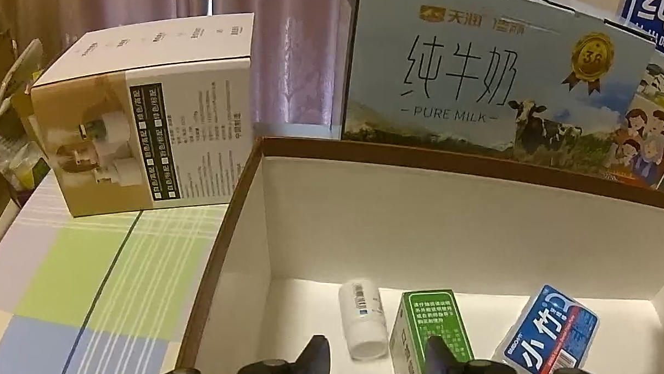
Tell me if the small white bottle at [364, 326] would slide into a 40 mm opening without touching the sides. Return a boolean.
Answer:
True
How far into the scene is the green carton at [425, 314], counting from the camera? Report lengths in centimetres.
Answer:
21.6 cm
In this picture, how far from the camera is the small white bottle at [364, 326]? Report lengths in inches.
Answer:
9.6 in
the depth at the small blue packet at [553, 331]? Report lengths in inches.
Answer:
9.7 in
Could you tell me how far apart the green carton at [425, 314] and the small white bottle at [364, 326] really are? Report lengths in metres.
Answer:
0.045 m
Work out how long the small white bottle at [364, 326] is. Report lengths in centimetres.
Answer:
5.2 cm
